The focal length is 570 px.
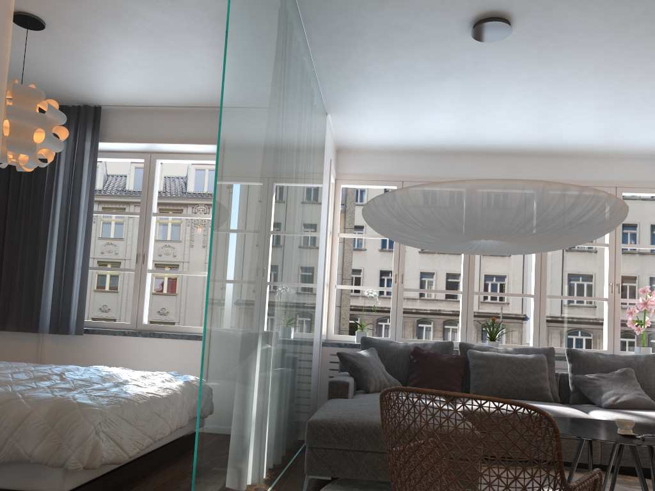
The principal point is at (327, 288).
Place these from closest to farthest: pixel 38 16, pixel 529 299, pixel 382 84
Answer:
pixel 38 16
pixel 382 84
pixel 529 299

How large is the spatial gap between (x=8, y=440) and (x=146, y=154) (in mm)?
3520

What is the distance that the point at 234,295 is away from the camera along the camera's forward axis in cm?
225

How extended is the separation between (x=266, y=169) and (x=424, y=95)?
223cm

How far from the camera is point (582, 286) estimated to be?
5137 centimetres

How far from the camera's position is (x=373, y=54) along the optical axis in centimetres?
382

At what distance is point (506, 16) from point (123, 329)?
399 centimetres

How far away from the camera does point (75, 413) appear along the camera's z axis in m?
2.41

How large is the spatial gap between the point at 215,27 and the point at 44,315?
2.89m

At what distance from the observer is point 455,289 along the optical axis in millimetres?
59185

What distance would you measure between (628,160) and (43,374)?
17.7ft

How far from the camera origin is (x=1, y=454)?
234cm

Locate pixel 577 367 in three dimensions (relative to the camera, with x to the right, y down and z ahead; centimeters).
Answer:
(212, 68, 479)

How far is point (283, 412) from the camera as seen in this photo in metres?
3.47

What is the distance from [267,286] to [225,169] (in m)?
0.90

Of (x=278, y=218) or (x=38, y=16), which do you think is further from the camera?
(x=38, y=16)

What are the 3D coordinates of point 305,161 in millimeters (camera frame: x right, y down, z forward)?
(-151, -864, 3861)

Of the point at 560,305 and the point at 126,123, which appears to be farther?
the point at 560,305

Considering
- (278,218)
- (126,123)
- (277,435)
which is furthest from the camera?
(126,123)

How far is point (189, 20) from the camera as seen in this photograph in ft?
11.6

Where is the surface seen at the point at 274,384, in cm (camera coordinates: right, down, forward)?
(-29, 54, 316)

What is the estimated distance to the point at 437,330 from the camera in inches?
2341
